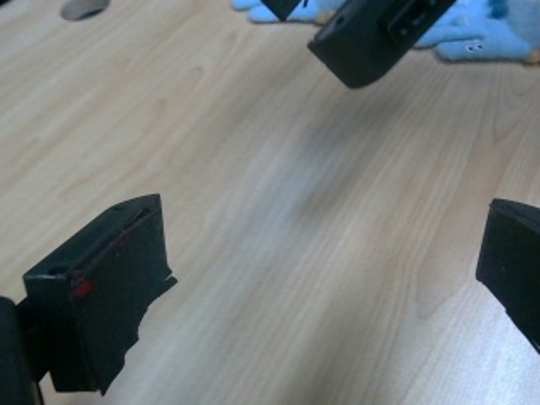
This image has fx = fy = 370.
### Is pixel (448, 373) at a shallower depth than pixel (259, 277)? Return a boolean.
True

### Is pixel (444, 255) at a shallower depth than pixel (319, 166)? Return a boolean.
True

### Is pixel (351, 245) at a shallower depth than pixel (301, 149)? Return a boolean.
True

